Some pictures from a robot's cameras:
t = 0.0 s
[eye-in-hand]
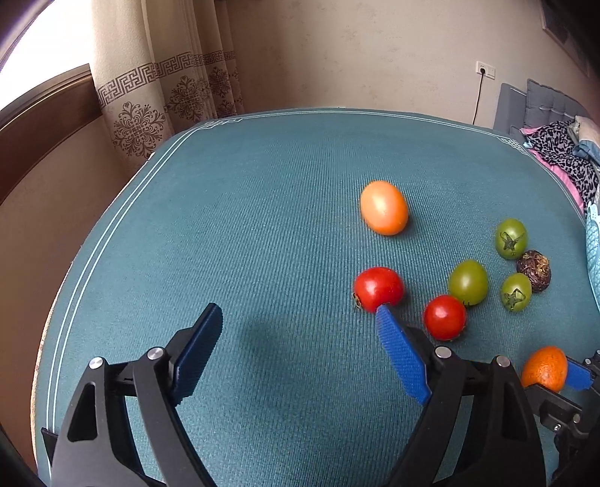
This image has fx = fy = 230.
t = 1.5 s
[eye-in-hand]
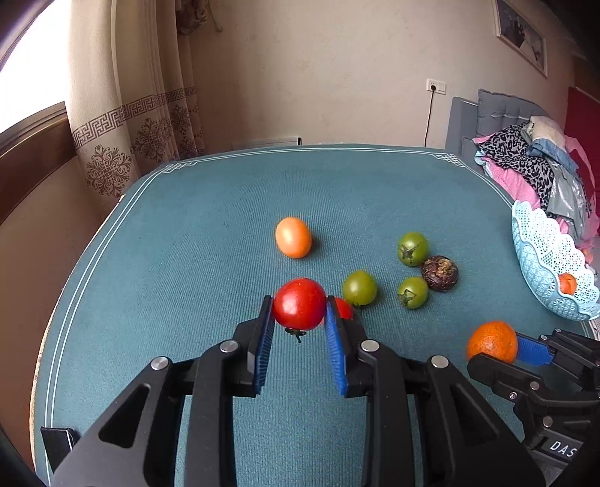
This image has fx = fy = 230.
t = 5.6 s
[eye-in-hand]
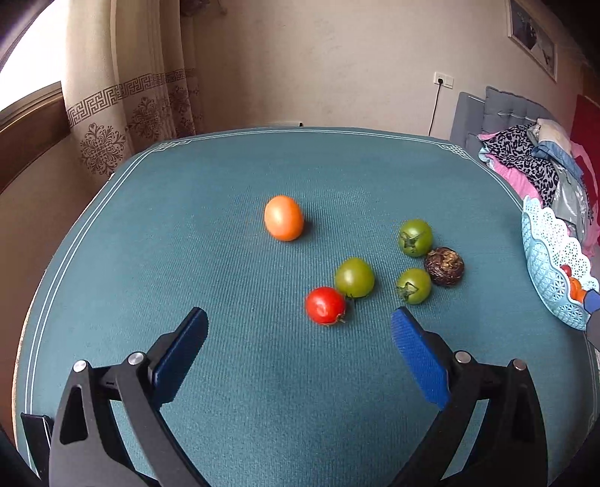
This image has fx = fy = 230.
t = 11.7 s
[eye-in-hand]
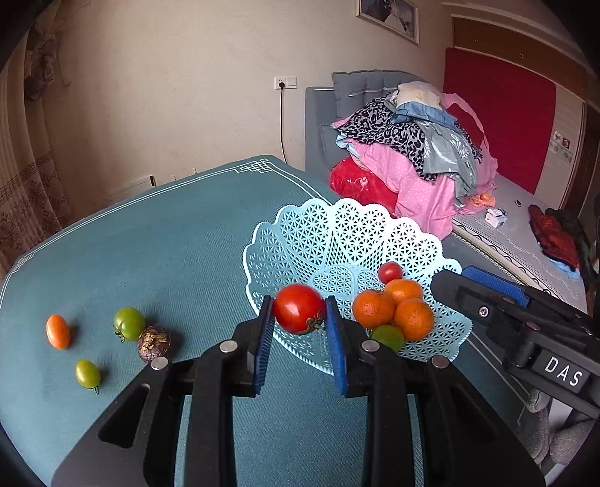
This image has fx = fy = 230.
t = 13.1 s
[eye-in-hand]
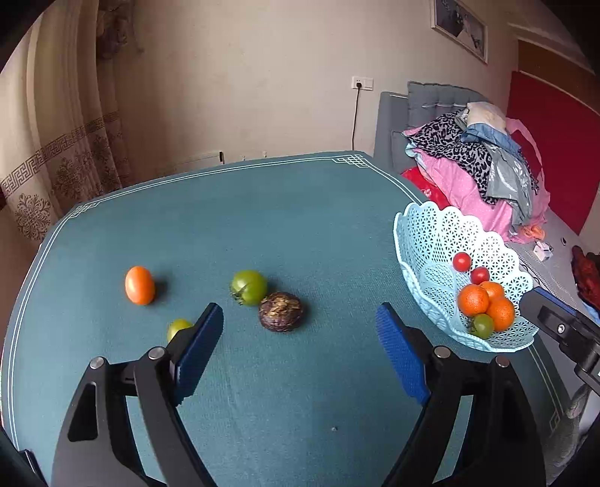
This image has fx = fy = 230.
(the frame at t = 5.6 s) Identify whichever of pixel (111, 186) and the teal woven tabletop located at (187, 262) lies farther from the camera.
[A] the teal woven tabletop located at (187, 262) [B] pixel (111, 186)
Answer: [B] pixel (111, 186)
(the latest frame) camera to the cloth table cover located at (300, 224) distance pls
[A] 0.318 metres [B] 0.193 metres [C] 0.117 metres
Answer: [A] 0.318 metres
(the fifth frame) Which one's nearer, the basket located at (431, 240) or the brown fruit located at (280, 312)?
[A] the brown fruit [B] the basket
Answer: [A] the brown fruit
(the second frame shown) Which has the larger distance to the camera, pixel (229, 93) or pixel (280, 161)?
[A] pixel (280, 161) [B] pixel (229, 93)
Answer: [B] pixel (229, 93)
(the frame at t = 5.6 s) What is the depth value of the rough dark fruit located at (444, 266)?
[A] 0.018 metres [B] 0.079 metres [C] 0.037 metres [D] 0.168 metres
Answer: [D] 0.168 metres
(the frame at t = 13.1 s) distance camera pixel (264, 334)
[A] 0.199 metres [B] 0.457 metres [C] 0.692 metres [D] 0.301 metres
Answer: [A] 0.199 metres
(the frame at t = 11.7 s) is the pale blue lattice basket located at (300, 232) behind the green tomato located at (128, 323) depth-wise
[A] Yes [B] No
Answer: [A] Yes
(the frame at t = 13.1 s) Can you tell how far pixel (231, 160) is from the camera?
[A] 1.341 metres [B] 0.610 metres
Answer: [A] 1.341 metres
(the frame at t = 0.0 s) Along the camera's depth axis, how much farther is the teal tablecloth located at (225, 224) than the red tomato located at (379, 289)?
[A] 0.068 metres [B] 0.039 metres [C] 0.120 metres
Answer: [A] 0.068 metres
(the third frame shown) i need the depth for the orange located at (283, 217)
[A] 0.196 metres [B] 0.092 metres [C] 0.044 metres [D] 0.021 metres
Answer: [A] 0.196 metres
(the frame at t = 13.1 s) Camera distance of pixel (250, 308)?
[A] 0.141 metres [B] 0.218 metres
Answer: [B] 0.218 metres
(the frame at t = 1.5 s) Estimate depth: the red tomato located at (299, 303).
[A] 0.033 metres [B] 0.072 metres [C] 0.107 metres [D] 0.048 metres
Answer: [C] 0.107 metres
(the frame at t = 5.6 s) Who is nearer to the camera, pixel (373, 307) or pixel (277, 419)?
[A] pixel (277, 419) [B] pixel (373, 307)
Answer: [A] pixel (277, 419)
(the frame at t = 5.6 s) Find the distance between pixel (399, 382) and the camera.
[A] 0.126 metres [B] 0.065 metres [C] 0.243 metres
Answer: [A] 0.126 metres
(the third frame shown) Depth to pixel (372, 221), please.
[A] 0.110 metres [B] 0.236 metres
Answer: [B] 0.236 metres
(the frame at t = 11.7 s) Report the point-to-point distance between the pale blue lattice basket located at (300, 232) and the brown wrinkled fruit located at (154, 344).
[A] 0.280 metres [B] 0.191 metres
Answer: [B] 0.191 metres
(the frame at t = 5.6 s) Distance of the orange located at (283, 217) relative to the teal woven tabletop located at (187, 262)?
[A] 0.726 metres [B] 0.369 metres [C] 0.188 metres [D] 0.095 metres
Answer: [D] 0.095 metres
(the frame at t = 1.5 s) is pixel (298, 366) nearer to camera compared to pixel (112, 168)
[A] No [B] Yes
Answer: [B] Yes
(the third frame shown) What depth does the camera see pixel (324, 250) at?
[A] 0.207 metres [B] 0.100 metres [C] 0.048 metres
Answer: [A] 0.207 metres
